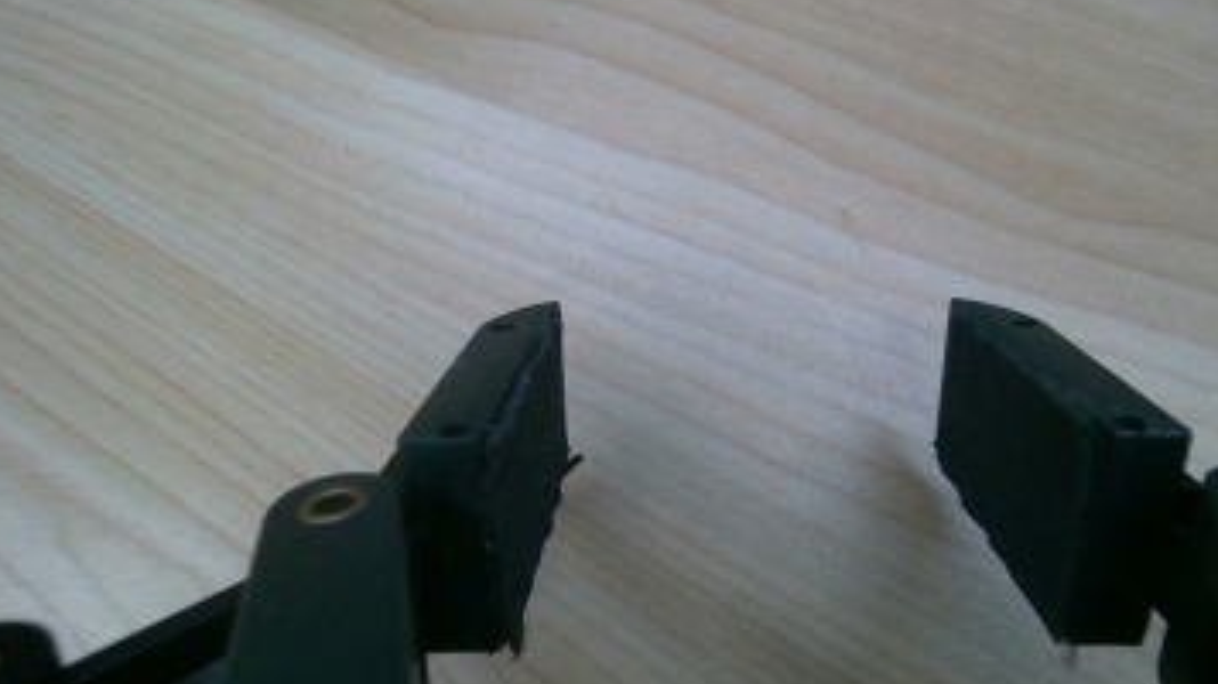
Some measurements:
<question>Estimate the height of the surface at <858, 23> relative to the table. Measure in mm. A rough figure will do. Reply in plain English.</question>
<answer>It's 0 millimeters up.</answer>
